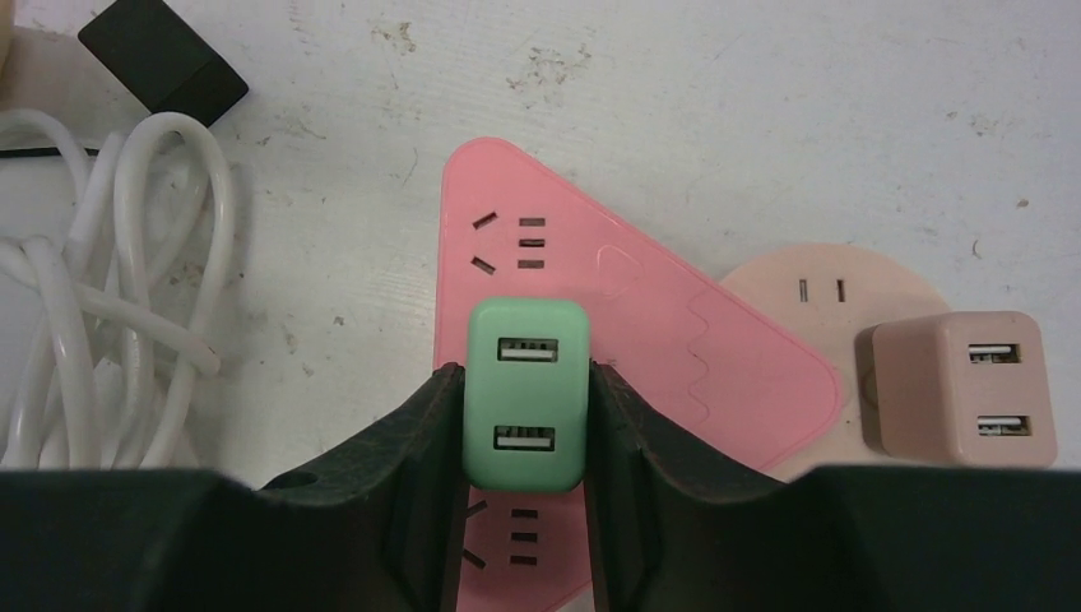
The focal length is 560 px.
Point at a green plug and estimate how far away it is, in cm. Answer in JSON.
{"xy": [529, 384], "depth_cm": 11.4}
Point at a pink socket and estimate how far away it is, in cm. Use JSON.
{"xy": [714, 346], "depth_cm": 15.3}
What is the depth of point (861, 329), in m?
0.182
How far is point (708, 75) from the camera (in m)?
0.236
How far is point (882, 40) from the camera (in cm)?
23.8
